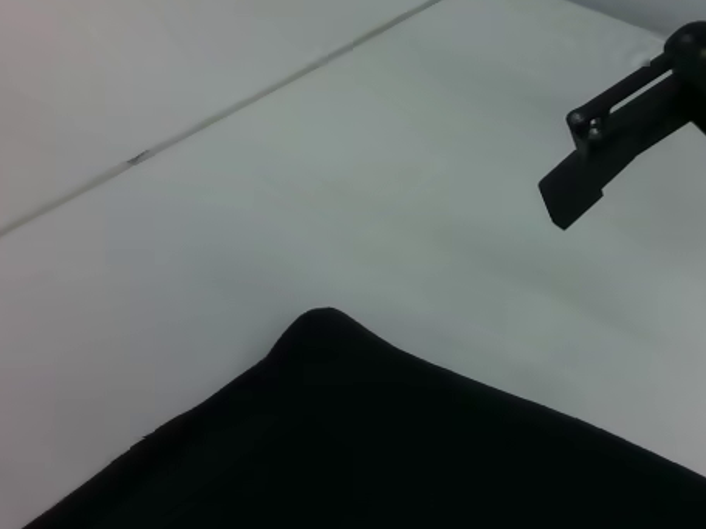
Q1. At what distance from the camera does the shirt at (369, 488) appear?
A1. The depth is 31.6 cm.

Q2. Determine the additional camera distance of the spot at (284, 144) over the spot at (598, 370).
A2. By about 9.8 cm.

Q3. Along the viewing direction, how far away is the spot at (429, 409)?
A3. 34.8 cm.

